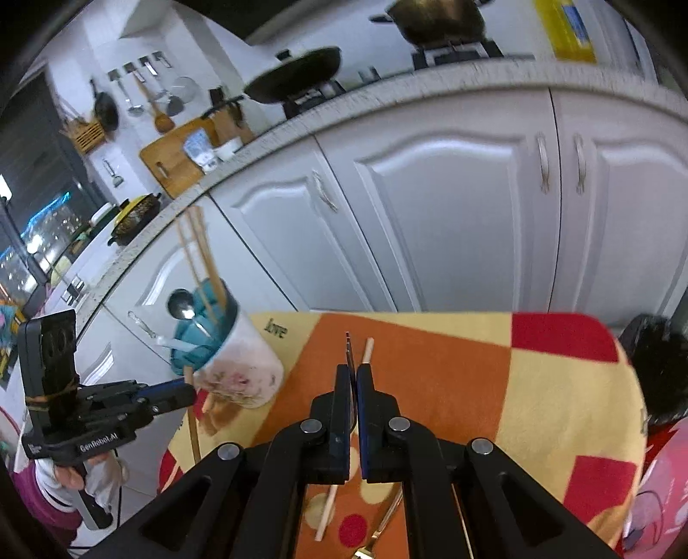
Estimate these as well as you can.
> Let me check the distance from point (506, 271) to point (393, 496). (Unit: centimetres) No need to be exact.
51 centimetres
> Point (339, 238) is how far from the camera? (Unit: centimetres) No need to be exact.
66 centimetres
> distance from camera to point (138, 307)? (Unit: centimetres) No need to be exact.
56 centimetres
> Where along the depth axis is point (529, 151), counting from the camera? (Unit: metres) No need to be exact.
0.30 metres
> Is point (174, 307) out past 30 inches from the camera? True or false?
False
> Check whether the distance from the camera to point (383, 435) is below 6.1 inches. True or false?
True
